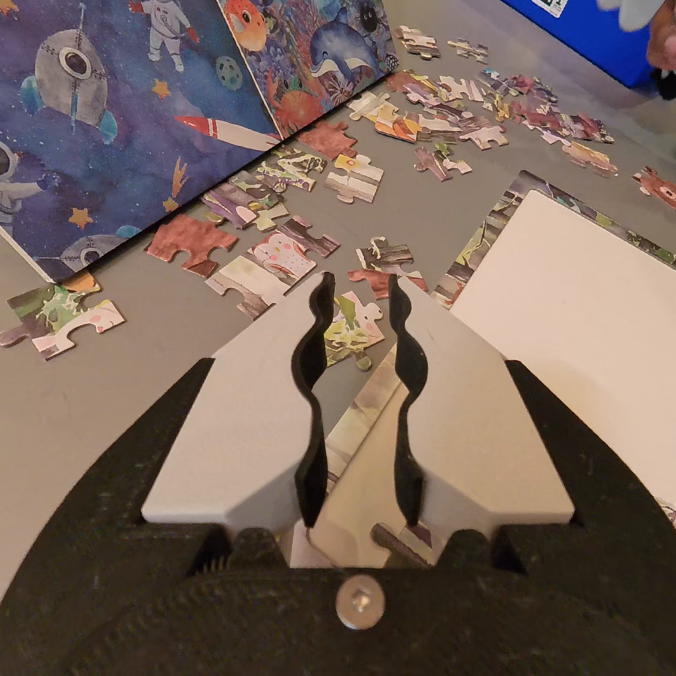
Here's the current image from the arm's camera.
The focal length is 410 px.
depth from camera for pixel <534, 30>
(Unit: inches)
17.1 inches

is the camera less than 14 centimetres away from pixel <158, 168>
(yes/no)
no

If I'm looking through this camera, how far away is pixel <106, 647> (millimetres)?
50 millimetres

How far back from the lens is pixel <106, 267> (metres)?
0.199 metres

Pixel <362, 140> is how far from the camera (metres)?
0.280 metres

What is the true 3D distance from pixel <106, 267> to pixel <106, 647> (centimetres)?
18.3 centimetres

